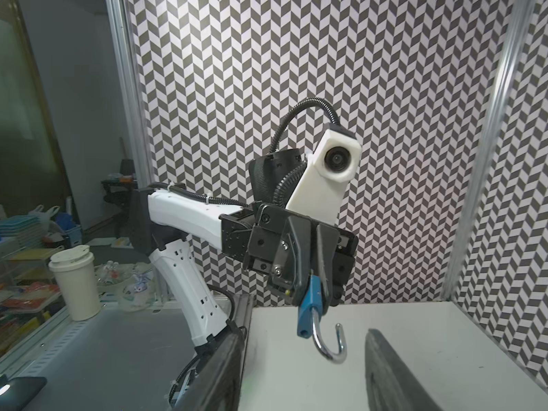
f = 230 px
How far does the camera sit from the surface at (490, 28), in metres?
Maybe 0.581 metres.

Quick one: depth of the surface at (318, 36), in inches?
It's about 23.4 inches away.

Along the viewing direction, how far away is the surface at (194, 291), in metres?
0.449 metres.

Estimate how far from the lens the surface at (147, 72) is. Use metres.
Approximately 0.617 metres.

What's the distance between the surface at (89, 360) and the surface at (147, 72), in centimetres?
About 67.4 centimetres.

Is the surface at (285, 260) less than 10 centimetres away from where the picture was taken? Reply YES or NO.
NO.

